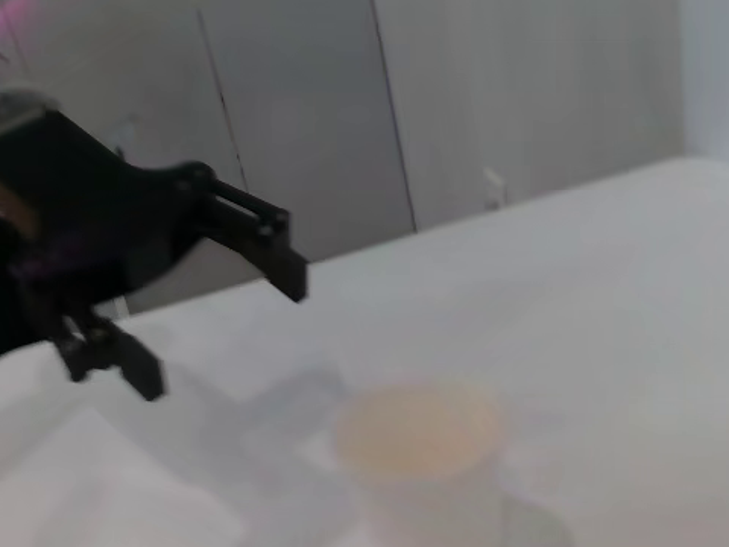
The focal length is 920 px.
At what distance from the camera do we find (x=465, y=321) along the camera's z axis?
61.4cm

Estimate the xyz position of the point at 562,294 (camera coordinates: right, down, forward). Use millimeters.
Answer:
(134, 14, 624)

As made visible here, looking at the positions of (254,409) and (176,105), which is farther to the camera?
(176,105)

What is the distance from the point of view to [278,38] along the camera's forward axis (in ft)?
6.567

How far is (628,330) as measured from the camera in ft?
1.879

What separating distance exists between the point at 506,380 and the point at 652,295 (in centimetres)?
12.8

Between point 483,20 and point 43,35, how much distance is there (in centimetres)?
93.0

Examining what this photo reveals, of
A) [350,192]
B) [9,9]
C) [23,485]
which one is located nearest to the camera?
[23,485]

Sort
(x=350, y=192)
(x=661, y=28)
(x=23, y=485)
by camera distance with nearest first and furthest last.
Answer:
(x=23, y=485), (x=661, y=28), (x=350, y=192)

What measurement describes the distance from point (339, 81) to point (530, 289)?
1.510 metres

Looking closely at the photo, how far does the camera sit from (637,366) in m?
0.537

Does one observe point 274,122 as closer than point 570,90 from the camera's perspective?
No

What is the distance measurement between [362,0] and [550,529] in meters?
1.722

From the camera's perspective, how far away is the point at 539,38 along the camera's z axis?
4.536 ft

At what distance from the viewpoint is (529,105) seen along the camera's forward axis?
58.35 inches

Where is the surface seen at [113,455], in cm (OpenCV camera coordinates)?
(-14.8, 10.7, 54.3)

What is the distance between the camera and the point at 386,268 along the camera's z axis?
70.4 cm

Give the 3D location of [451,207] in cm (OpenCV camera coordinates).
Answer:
(18.6, -14.1, 196.3)

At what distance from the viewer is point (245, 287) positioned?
711 mm

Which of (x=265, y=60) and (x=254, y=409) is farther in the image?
(x=265, y=60)

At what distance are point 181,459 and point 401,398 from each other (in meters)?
0.174

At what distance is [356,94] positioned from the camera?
82.37 inches

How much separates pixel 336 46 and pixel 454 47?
421 mm
